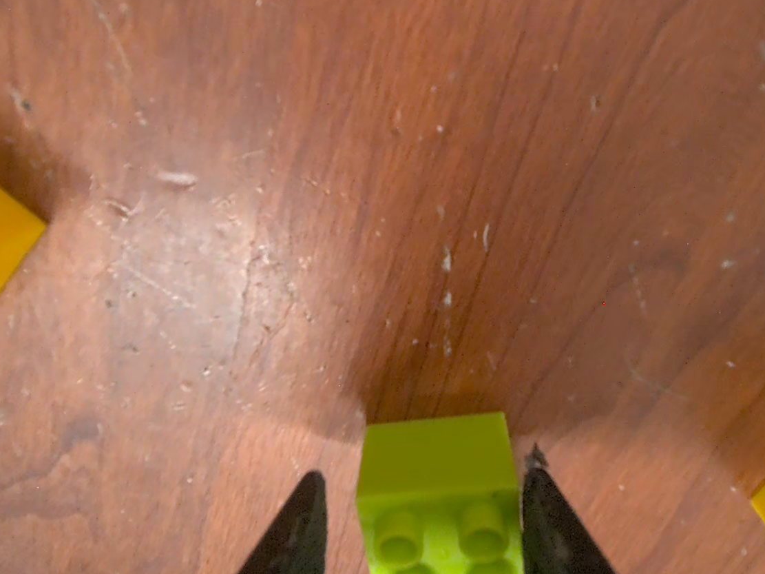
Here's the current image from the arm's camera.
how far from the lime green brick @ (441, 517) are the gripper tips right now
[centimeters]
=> Approx. 0.8 cm
